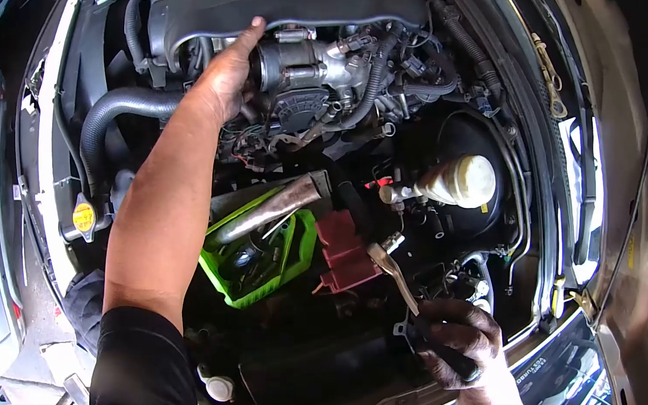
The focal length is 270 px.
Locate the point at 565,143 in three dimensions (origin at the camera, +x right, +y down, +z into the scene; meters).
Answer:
(0.401, -0.109, 0.299)

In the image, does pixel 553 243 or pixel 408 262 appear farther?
pixel 408 262

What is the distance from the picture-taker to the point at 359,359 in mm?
327

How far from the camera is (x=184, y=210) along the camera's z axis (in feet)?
0.768

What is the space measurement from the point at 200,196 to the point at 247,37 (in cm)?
19.2

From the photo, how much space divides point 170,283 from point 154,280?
0.064ft

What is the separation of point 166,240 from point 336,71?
0.298 m

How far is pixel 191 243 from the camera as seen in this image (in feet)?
0.813

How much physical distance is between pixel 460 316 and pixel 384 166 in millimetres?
438

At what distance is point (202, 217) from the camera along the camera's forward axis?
268mm

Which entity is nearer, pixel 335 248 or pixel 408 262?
pixel 335 248

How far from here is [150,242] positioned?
0.648ft

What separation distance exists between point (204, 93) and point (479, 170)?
373 millimetres

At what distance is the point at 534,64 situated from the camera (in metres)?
0.289

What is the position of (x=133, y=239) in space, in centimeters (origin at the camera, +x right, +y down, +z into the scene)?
(-16.6, 2.9, 18.8)

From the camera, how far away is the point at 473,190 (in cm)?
34.0

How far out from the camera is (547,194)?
1.039ft

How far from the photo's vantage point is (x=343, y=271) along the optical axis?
0.327m

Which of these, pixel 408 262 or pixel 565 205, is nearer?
pixel 565 205

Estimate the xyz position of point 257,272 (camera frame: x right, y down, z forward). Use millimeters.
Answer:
(-128, 134, 496)

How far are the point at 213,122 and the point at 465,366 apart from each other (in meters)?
0.360
